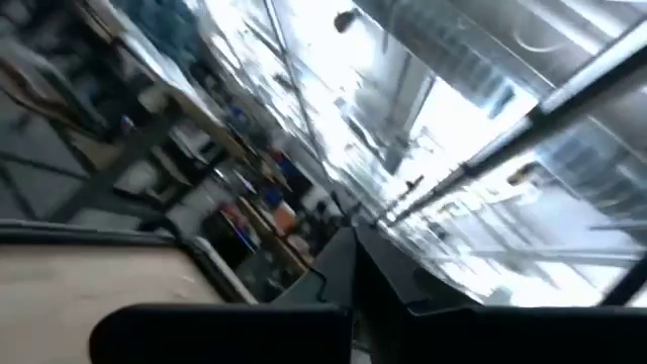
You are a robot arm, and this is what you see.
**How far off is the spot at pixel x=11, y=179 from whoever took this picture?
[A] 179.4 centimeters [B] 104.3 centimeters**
A

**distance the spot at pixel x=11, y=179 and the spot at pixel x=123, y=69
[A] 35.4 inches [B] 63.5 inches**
A

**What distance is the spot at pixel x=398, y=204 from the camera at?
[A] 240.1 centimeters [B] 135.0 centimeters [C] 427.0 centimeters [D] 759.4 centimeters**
C

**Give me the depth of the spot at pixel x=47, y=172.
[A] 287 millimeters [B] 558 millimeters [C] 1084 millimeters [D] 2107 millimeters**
D

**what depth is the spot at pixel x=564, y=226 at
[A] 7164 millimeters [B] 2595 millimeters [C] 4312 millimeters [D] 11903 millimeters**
B

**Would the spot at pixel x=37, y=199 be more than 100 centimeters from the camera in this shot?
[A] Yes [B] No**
A

